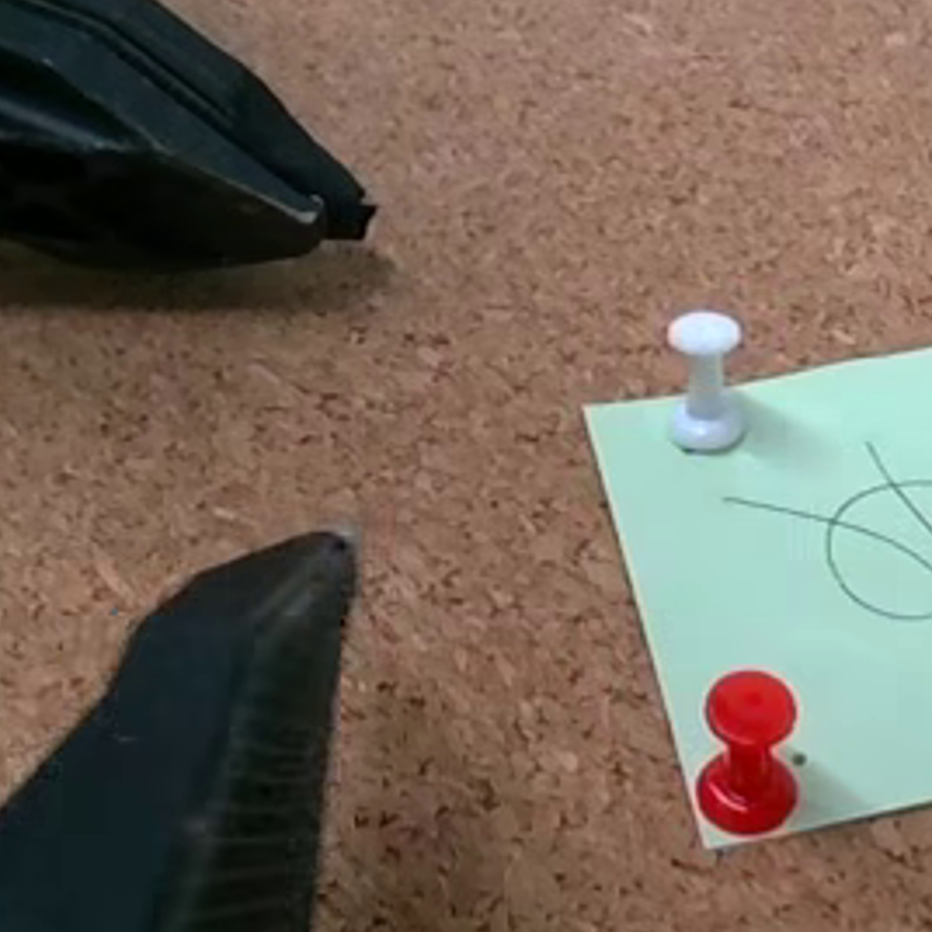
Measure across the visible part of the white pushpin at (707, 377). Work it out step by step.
Actual size ≈ 1.4 cm
Endpoints: (707, 311), (707, 450)
Apparent size = 450 - 311 = 139 px
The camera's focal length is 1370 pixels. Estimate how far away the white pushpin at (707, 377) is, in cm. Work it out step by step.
Depth = focal length · actual size / apparent size = 1370 · 1.4 / 139 = 13.8 cm
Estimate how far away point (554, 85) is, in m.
0.185
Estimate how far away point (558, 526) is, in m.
0.130
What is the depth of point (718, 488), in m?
0.132
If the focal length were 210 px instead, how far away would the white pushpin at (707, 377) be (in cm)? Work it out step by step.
Depth = focal length · actual size / apparent size = 210 · 1.4 / 139 = 2.1 cm
